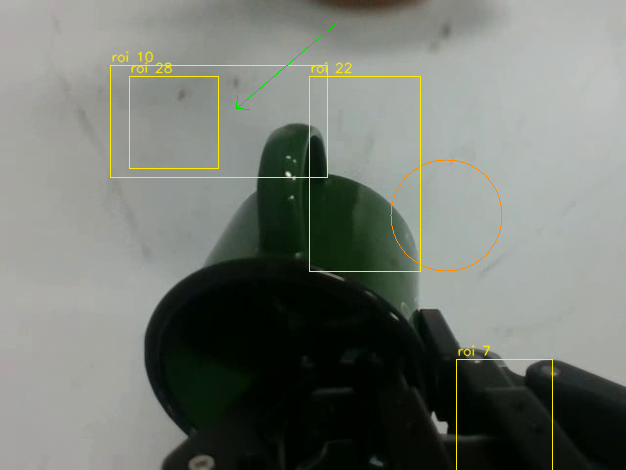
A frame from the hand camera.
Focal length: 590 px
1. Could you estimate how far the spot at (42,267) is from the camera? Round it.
15 inches
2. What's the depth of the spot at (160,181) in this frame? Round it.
15 inches
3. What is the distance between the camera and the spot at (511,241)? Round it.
13 inches
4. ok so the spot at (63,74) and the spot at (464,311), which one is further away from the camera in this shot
The spot at (63,74)
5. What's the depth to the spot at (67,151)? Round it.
15 inches
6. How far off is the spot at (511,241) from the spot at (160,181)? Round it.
9 inches
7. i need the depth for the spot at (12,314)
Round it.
15 inches
